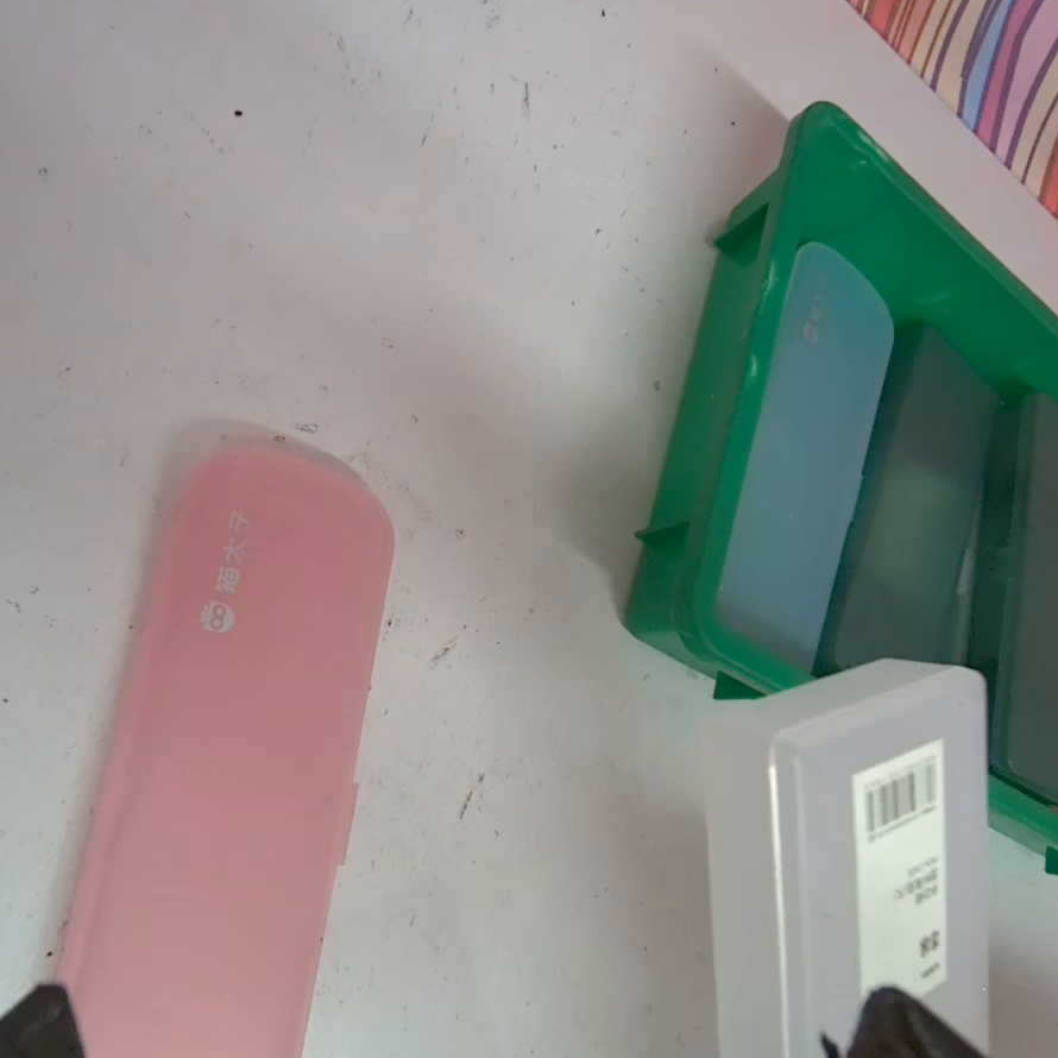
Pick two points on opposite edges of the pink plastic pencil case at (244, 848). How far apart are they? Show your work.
Actual size ≈ 7.4 cm
Edges: (94, 817), (336, 867)
Size in pixels = √((336 - 94)² + (867 - 817)²) = 247 px
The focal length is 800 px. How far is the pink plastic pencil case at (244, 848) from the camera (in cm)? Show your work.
Depth = focal length · actual size / size in pixels = 800 · 7.4 / 247 = 24.0 cm
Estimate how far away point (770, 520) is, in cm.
36.1
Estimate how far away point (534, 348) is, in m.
0.341
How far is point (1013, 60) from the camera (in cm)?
50.9
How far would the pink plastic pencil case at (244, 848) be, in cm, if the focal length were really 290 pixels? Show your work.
Depth = focal length · actual size / size in pixels = 290 · 7.4 / 247 = 8.7 cm
